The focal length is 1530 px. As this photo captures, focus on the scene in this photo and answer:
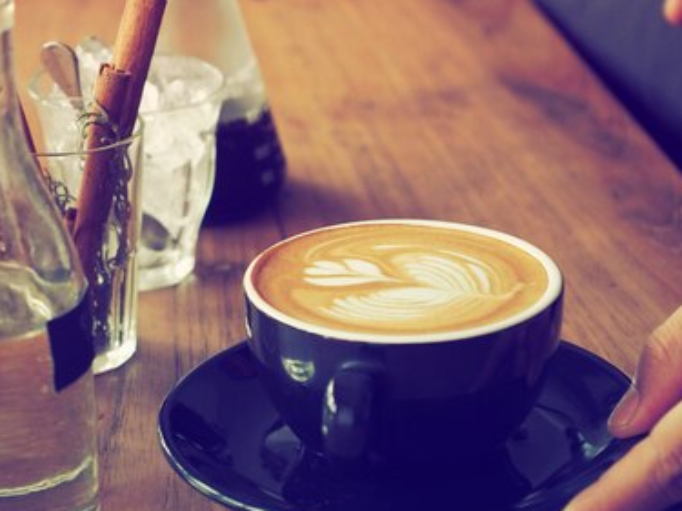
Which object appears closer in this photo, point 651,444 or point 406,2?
point 651,444

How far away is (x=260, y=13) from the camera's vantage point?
1.59 meters

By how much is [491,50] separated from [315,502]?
866mm

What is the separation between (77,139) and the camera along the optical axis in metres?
0.89

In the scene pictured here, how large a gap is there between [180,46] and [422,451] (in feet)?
1.53

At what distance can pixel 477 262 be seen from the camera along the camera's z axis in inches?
29.5

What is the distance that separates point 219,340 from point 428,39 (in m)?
0.69

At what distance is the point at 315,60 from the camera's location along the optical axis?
1450 mm

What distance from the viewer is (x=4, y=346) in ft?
2.01

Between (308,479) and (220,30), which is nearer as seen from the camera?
(308,479)

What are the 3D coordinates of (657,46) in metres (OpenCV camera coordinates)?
(0.35, -0.23, 1.67)

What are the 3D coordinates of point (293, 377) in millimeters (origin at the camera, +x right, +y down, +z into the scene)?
(-21, 54, 682)

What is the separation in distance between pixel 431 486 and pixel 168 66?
43 centimetres

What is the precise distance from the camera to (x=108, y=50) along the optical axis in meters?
0.99

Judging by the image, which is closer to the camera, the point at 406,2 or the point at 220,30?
the point at 220,30

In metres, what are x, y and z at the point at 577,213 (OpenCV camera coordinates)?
(0.17, -0.03, 1.10)

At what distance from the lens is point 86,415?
2.13 feet

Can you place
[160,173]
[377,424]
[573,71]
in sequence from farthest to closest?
[573,71]
[160,173]
[377,424]

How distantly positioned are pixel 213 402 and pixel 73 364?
0.50 feet

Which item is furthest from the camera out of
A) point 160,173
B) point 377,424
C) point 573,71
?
point 573,71

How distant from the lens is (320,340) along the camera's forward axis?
663mm

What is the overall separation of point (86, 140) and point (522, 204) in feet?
1.35

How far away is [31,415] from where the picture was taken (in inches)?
24.5
